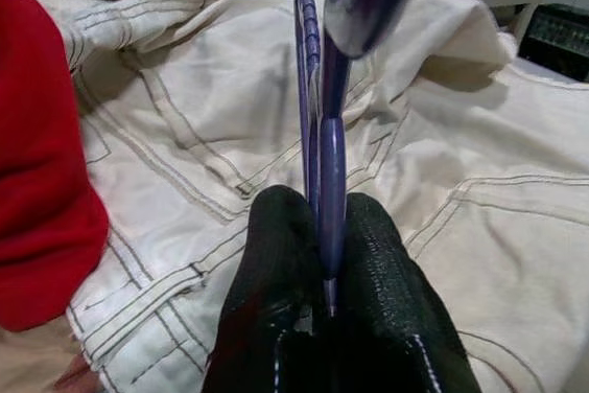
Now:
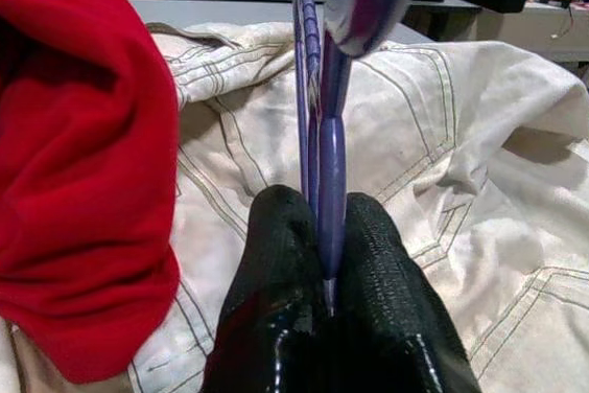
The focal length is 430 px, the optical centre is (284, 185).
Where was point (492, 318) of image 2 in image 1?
[416, 227]
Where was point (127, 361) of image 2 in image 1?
[65, 303]
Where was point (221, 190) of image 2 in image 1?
[152, 146]
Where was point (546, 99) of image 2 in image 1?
[451, 23]
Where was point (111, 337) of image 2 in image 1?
[44, 283]
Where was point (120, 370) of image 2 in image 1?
[59, 313]
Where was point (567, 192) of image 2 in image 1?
[482, 110]
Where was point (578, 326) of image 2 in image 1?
[491, 224]
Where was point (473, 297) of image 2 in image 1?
[396, 210]
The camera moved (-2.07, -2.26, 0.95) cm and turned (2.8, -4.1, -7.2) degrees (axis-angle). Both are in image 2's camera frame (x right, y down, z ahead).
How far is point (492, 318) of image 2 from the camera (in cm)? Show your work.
Match in image 1: (416, 227)
Lens distortion: small
With the camera's turn undone = (416, 227) rotated by (-2.8, 4.1, 7.2) degrees = (444, 268)
Shift in y = 268 - 318 = -50 px
Pixels from centre = 268 - 185 = 83 px
Depth = (focal length * move down - pixels from centre * move ahead) / shift = (430 * (-2.26) - 83 * 0.95) / (-50) = (-971.8 - 78.85) / (-50) = -1050.65 / (-50) = 21.0 cm
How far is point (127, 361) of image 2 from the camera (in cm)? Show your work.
Match in image 1: (65, 303)
Lens distortion: small
With the camera's turn undone = (65, 303) rotated by (-2.8, 4.1, 7.2) degrees = (86, 295)
Shift in y = 295 - 361 = -66 px
Pixels from centre = 295 - 185 = 110 px
Depth = (focal length * move down - pixels from centre * move ahead) / shift = (430 * (-2.26) - 110 * 0.95) / (-66) = (-971.8 - 104.5) / (-66) = -1076.3 / (-66) = 16.3 cm
